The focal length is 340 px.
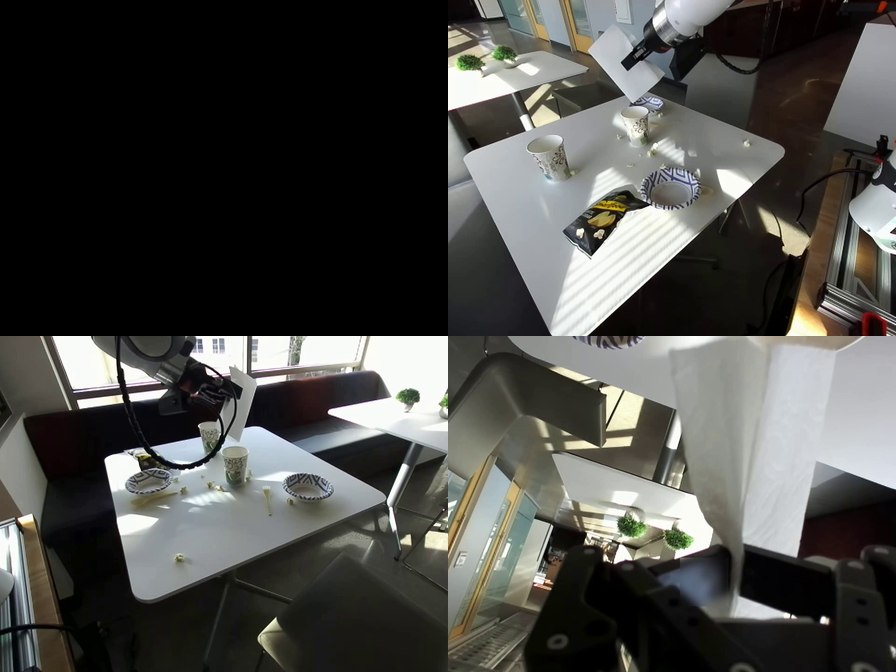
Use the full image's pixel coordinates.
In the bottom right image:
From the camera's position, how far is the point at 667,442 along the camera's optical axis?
1549 mm

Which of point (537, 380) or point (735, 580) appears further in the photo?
point (537, 380)

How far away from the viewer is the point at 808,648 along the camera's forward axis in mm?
86

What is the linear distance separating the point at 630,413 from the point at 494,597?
4.72m

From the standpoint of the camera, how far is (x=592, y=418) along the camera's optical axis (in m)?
1.45

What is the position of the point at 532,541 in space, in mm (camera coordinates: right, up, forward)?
(-2631, -704, 6360)

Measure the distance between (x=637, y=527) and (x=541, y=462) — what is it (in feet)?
8.76

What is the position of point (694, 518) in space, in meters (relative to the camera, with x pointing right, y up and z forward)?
(0.091, -0.057, 1.370)

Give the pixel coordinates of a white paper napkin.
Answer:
[784, 456]

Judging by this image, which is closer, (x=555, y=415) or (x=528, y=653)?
(x=528, y=653)

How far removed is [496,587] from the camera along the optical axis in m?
5.46

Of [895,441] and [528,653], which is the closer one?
[528,653]

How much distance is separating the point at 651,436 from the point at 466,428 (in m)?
1.40

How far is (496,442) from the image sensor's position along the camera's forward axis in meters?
1.52

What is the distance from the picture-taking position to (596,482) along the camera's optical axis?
129.7cm

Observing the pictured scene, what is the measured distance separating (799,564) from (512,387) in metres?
1.51

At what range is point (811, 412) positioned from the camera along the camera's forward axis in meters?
0.19

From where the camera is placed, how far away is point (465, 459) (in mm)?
1390
